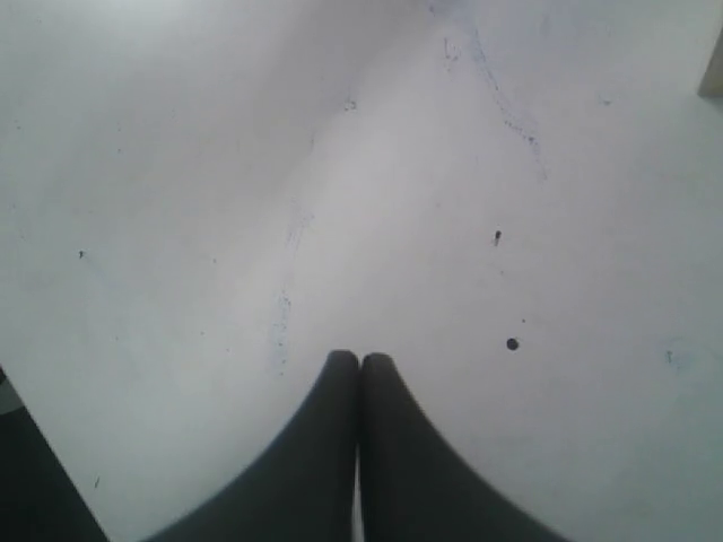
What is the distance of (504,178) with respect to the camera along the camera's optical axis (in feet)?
0.76

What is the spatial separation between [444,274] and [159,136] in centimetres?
18.1

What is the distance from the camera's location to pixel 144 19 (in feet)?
1.10

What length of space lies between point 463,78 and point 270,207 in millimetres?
108

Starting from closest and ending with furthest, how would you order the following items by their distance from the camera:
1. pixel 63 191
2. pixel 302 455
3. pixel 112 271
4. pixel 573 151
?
pixel 302 455, pixel 573 151, pixel 112 271, pixel 63 191

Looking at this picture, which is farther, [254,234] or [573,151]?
[254,234]

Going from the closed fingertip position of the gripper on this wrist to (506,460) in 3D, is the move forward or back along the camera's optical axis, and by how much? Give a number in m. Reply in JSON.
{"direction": "forward", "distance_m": 0.087}

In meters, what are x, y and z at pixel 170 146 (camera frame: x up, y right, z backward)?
(0.055, -0.104, -0.305)

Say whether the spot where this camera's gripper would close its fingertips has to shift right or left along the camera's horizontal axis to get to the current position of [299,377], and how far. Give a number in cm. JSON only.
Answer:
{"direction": "left", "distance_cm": 2.6}

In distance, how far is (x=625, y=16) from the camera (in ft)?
0.75

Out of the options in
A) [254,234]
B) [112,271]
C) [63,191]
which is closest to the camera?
[254,234]

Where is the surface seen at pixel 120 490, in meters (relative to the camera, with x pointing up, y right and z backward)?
(-0.116, -0.114, -0.268)

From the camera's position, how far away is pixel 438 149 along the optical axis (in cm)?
24.6

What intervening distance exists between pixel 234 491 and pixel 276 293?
0.634ft

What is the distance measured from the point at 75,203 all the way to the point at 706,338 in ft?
1.04

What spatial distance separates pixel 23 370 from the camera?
1.014 ft

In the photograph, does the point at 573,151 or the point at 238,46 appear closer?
the point at 573,151

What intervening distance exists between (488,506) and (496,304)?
15.9cm

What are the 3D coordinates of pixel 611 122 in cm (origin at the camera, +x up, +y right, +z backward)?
(4.9, 9.9, -22.1)

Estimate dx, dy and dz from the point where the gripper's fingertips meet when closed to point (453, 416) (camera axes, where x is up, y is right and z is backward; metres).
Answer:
(-0.034, 0.037, -0.097)

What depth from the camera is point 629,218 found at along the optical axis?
8.27 inches

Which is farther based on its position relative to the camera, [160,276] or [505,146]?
[160,276]

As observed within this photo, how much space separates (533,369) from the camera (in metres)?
0.21

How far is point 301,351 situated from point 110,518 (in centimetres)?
12.5

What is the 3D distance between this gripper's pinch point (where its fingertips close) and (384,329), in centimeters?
11.6

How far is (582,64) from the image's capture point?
0.757ft

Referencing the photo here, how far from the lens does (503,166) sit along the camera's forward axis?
0.764 ft
